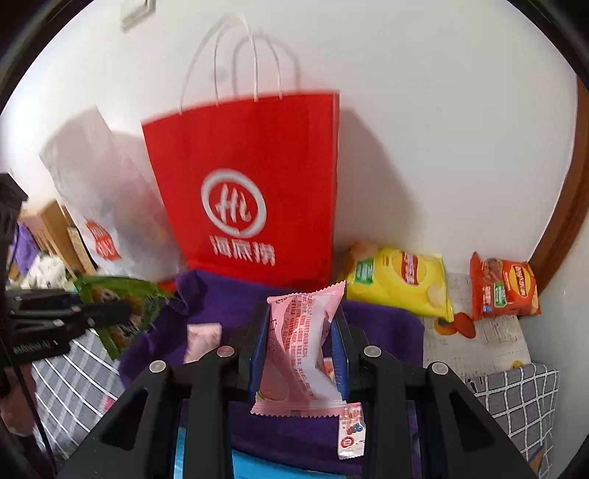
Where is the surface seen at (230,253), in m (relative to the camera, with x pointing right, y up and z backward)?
(-0.094, -0.004, -0.296)

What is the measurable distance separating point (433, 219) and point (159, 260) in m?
0.45

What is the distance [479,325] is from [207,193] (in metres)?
0.44

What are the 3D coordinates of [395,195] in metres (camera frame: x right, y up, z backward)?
(0.140, 0.082, -0.307)

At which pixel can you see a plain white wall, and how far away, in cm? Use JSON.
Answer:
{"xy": [423, 129], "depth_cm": 23.6}

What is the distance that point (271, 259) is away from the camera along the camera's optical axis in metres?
0.28

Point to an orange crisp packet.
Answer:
(504, 291)

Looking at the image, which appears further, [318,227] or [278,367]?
[318,227]

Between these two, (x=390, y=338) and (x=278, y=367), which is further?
(x=390, y=338)

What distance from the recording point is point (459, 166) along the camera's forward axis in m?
0.25

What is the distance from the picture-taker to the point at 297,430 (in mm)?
181

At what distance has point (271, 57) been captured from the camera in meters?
0.21

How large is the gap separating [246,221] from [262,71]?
7.90 inches

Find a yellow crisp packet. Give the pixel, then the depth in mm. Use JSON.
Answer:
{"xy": [401, 284], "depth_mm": 297}

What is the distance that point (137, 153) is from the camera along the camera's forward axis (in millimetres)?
286

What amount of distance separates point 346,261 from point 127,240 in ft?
1.13

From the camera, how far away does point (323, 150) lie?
0.18 metres

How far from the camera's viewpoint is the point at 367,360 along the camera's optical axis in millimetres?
73

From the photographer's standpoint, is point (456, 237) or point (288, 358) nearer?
point (288, 358)

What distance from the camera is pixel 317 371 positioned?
8.8 cm
